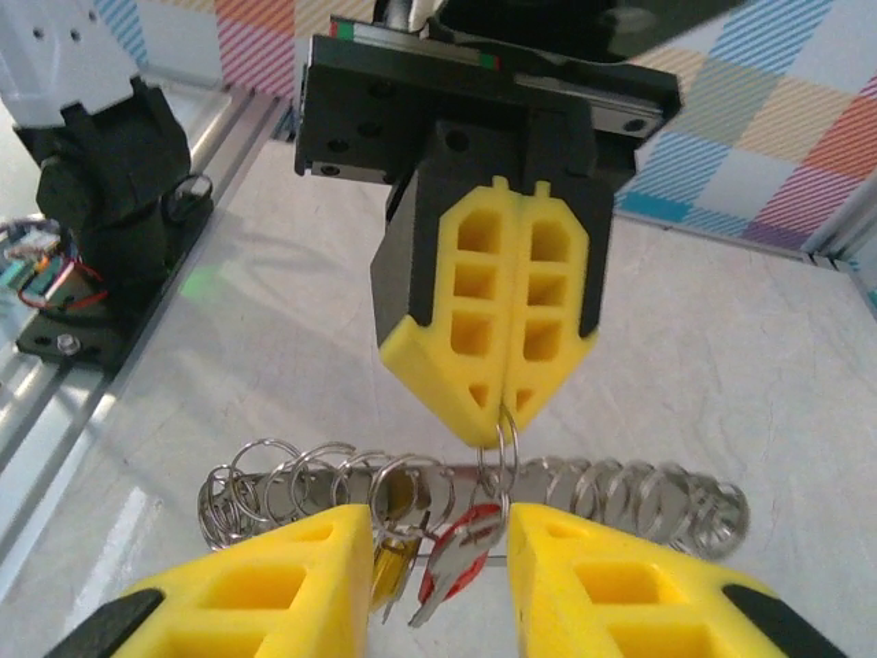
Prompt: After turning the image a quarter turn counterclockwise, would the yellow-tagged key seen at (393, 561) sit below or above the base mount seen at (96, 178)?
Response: Above.

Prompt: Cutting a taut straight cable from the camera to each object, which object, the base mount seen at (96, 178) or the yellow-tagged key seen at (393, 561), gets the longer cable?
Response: The base mount.

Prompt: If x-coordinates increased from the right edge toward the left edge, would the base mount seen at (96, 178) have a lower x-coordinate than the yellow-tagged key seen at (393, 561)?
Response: No.

